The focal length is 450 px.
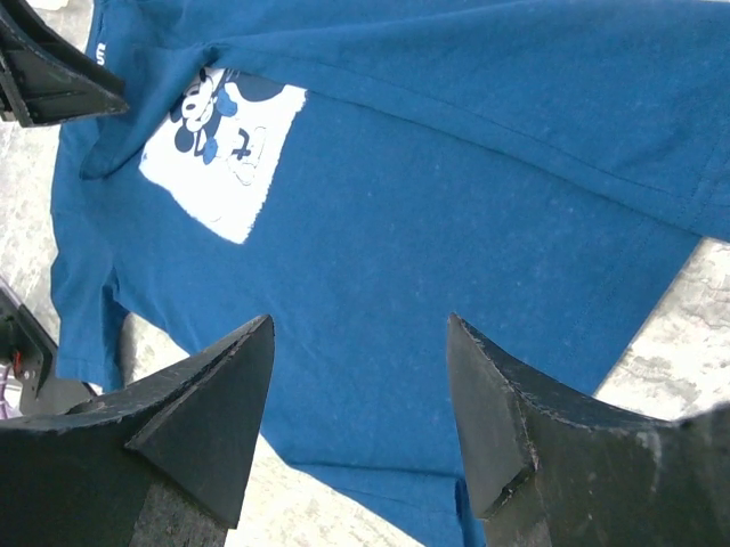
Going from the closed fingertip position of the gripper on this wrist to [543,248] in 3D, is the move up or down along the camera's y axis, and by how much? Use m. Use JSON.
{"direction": "up", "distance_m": 0.030}

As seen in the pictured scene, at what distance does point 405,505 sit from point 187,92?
1.268 ft

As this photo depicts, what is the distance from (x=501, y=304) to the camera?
0.833 feet

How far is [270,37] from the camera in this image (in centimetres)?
32.9

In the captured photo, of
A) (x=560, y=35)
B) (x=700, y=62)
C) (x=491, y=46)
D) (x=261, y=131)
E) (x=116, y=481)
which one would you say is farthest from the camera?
(x=261, y=131)

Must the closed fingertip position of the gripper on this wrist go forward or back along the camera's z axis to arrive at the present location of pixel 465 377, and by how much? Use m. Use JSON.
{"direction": "back", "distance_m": 0.035}

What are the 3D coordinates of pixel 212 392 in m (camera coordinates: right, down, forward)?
(-0.034, 0.026, 0.094)

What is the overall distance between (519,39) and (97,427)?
0.824 feet

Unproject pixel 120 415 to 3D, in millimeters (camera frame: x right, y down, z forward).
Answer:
(-39, 22, 68)

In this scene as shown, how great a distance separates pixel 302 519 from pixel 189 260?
23.9cm

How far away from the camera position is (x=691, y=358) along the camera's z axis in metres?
0.208

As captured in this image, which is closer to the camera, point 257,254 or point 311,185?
point 311,185

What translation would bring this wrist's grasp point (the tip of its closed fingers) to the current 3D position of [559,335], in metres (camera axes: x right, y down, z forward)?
(0.104, 0.016, 0.088)

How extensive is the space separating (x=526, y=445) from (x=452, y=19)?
247mm

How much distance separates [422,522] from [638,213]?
22.0 centimetres

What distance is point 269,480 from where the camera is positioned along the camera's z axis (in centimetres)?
35.8

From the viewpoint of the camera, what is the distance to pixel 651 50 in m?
0.201

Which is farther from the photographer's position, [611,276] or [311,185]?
[311,185]

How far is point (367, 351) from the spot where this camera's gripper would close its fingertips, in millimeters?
158

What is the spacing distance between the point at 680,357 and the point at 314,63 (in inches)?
11.20

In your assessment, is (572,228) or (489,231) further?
(489,231)

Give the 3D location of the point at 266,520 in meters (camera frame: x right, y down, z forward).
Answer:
(-0.087, 0.202, 0.360)

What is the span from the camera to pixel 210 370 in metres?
0.096

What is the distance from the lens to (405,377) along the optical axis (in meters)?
0.288

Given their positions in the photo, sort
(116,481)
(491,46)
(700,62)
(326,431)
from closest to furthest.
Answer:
(116,481) < (700,62) < (491,46) < (326,431)

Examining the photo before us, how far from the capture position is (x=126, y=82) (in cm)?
45.6

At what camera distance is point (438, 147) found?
27.4 cm
